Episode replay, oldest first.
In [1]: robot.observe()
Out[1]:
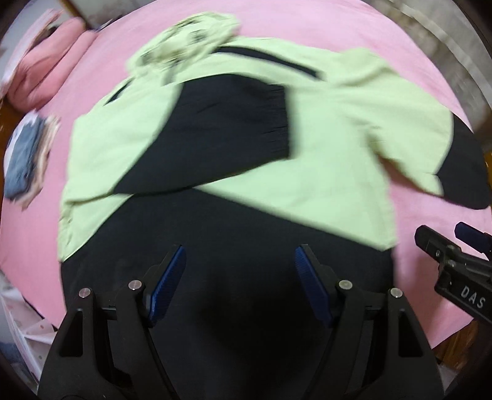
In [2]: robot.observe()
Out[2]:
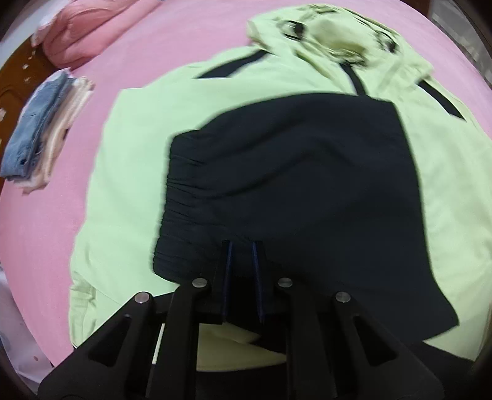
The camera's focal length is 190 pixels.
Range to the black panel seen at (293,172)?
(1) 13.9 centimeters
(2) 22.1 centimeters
(1) 13.9 centimeters
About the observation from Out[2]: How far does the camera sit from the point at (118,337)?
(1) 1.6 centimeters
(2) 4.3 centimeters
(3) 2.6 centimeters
(2) 4.3 centimeters
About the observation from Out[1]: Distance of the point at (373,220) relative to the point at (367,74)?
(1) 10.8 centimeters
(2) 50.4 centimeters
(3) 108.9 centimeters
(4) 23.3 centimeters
(4) 23.3 centimeters
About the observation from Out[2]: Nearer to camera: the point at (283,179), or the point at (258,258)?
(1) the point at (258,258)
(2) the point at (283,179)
(1) the point at (258,258)
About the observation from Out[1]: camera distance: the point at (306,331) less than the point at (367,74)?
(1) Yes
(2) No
(1) Yes
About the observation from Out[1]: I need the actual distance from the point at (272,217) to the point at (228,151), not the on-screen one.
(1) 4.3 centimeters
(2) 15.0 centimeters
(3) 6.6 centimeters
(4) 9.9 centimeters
(4) 9.9 centimeters
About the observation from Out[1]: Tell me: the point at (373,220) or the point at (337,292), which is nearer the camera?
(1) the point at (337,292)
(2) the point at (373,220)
(1) the point at (337,292)
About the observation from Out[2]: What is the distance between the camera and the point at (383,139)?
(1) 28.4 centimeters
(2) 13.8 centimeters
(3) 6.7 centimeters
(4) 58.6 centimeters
(2) 13.8 centimeters
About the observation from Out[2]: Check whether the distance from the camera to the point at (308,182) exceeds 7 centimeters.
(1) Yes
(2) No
(1) Yes
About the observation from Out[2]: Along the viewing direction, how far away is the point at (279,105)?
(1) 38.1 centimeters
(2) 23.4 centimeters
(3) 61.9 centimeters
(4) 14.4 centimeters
(4) 14.4 centimeters
